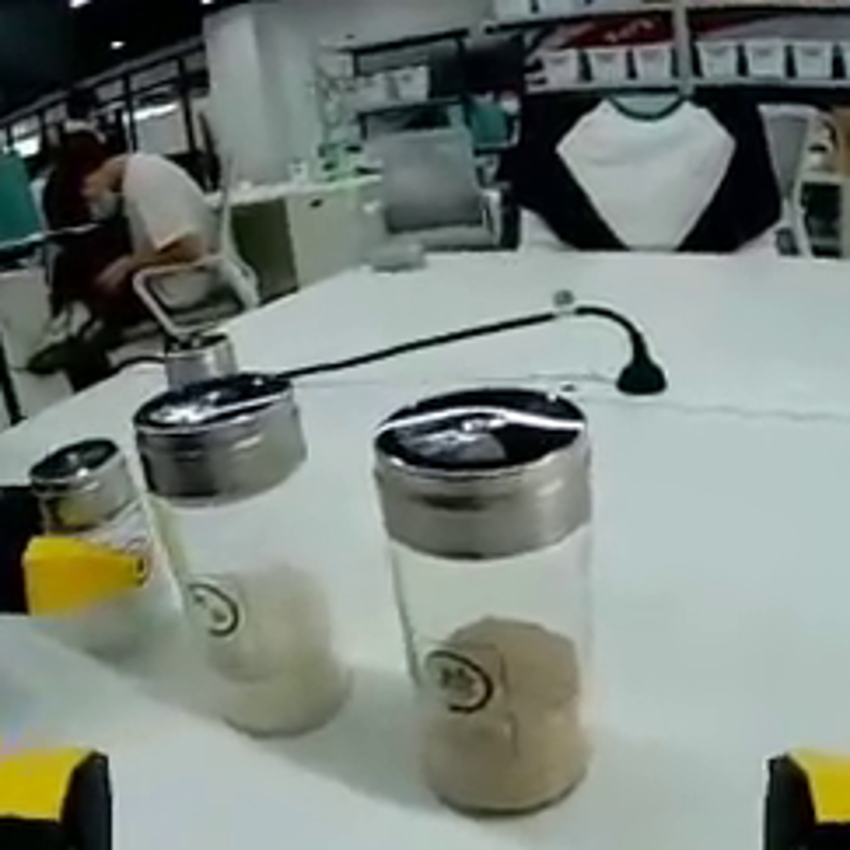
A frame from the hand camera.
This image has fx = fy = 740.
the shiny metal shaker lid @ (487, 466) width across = 2.0 inches
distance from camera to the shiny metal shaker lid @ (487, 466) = 6.4 inches
